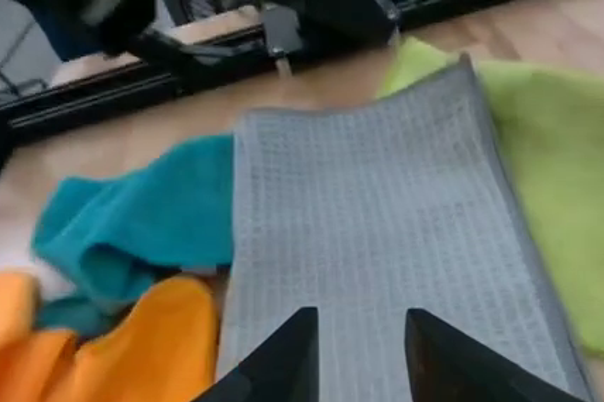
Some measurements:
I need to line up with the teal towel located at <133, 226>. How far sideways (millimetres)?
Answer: Should be 125 mm to the left.
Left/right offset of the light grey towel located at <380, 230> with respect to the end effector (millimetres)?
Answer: Estimate: 20 mm to the right.
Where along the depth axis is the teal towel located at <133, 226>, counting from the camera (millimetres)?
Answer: About 264 mm from the camera.
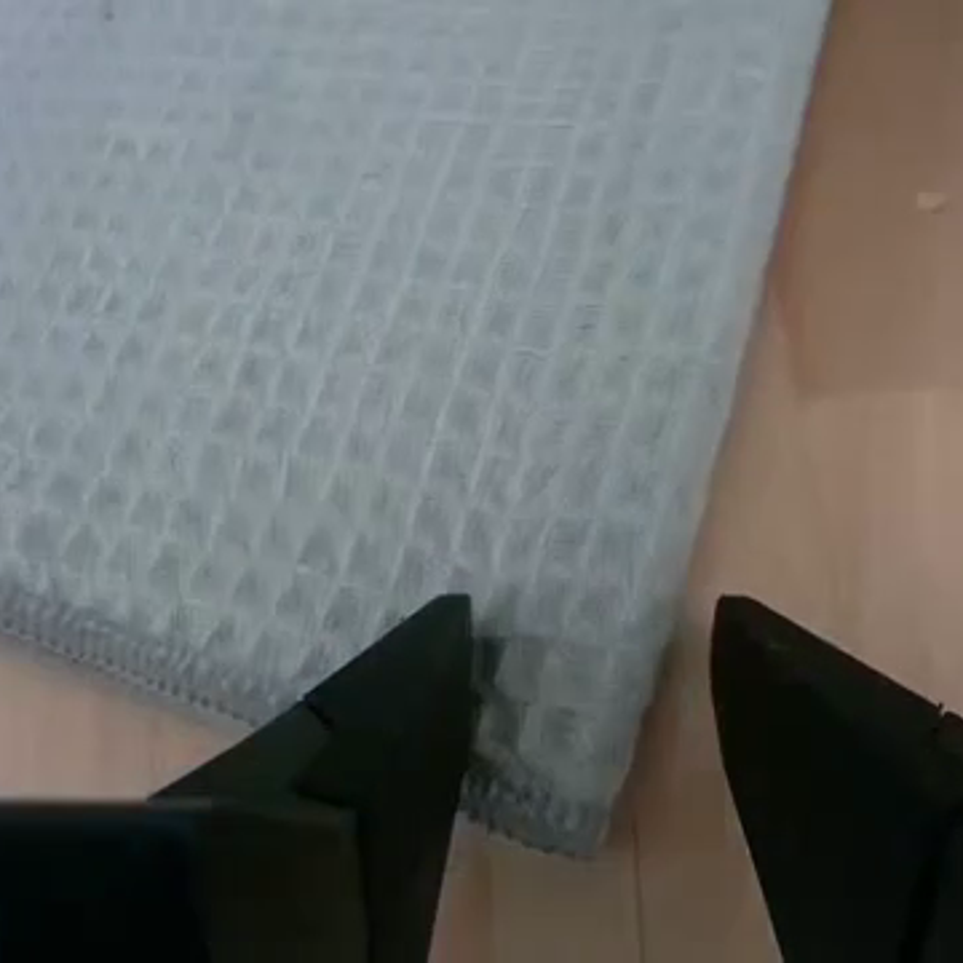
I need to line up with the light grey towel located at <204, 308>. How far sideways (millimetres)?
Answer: Should be 59 mm to the left.
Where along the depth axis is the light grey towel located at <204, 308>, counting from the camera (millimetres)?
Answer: About 134 mm from the camera.
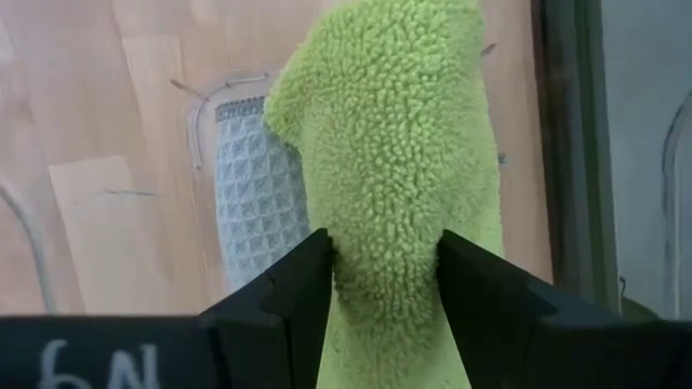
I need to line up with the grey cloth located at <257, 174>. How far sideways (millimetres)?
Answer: Should be 47 mm to the left.
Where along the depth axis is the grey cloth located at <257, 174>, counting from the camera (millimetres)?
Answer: About 148 mm from the camera.
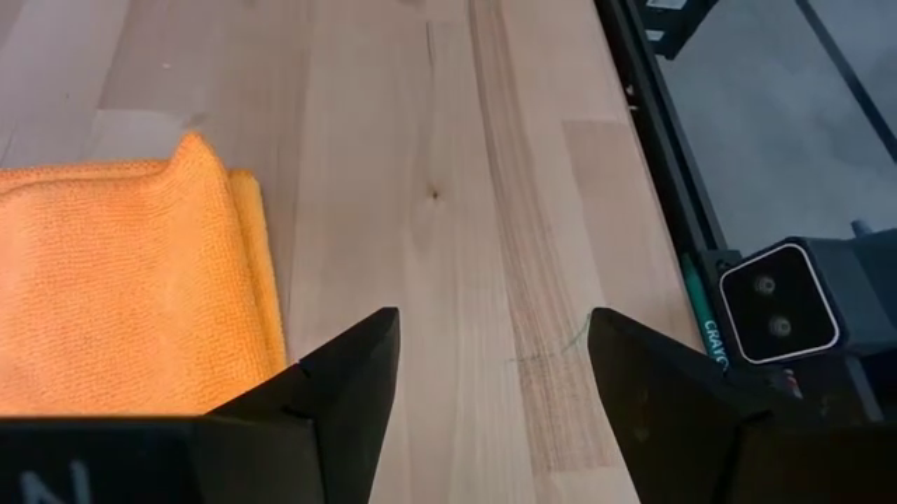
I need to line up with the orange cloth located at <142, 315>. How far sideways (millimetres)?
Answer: Should be 132 mm to the left.
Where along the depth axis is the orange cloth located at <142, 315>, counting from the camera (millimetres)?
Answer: About 177 mm from the camera.
